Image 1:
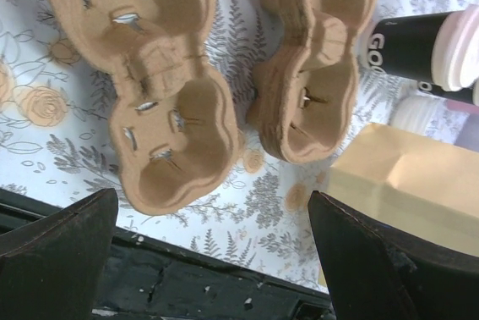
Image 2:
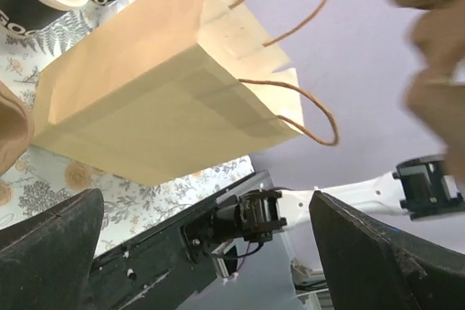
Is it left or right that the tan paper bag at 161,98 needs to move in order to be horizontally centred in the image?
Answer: Right
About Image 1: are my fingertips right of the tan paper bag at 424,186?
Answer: No
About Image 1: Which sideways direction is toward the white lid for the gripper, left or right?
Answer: Right
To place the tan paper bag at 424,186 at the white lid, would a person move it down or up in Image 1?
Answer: Up
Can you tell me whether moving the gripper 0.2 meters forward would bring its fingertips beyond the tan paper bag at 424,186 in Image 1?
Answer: Yes
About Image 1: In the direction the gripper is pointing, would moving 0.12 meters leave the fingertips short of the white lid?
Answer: Yes
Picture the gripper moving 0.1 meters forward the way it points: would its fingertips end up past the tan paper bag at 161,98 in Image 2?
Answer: No
